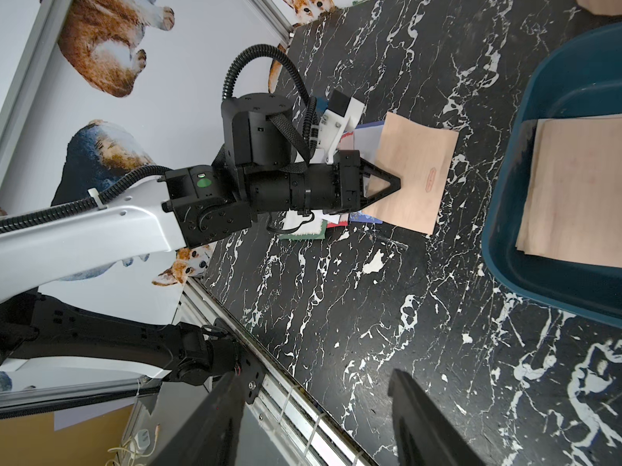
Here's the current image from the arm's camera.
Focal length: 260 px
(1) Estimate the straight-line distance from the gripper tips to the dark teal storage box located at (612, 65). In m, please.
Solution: I estimate 0.39 m.
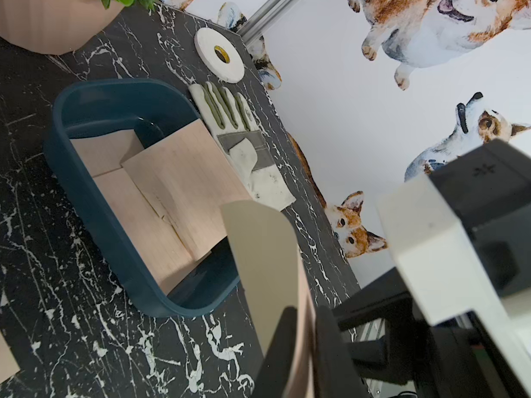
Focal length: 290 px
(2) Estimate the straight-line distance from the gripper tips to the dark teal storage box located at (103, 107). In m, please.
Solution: I estimate 0.34 m.
